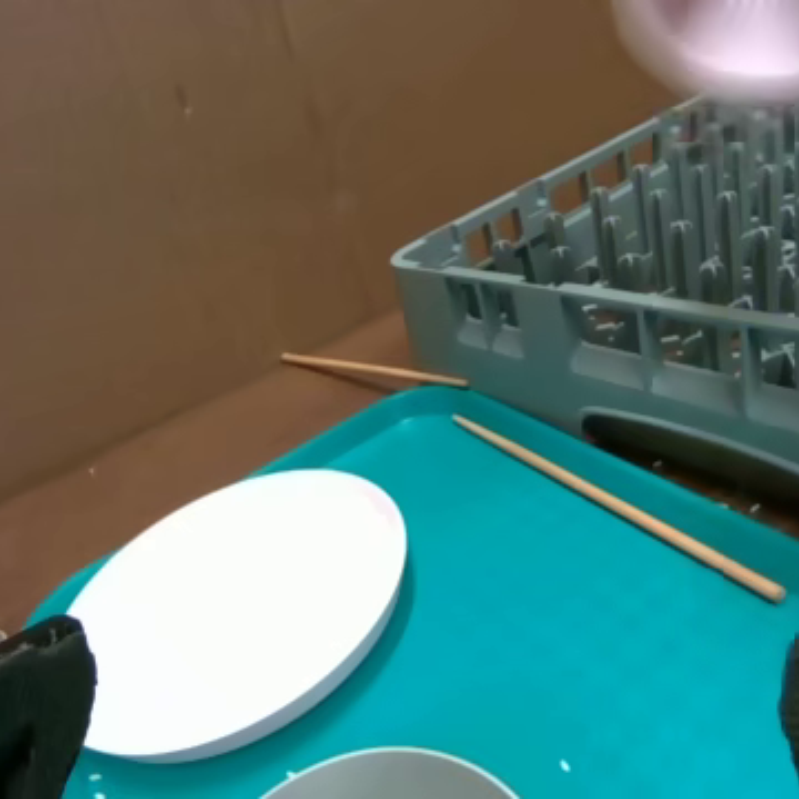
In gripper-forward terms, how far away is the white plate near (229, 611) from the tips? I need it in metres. In the pointing direction, the distance still to close between the jaws and the white plate near (229, 611) is 0.21 metres.
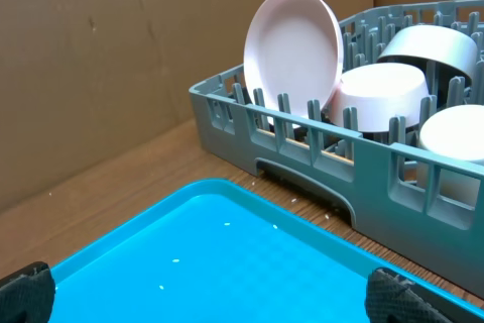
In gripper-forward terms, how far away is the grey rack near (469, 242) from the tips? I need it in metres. In the pointing direction, the distance still to close between the jaws and the grey rack near (469, 242) is 0.12 metres.
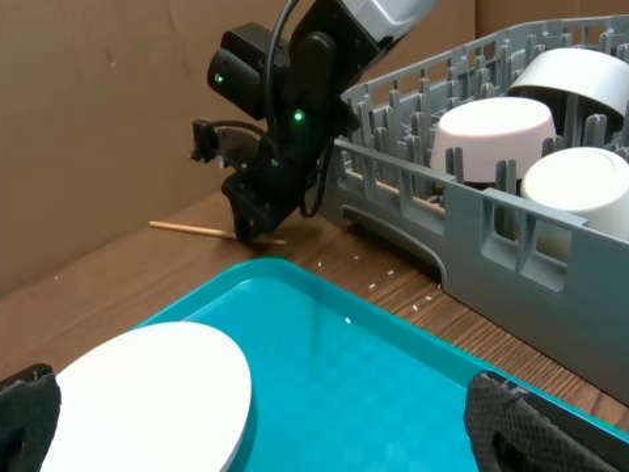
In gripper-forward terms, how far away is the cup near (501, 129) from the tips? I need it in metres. In the pointing direction, the distance still to close between the jaws and the cup near (501, 129) is 0.30 metres.
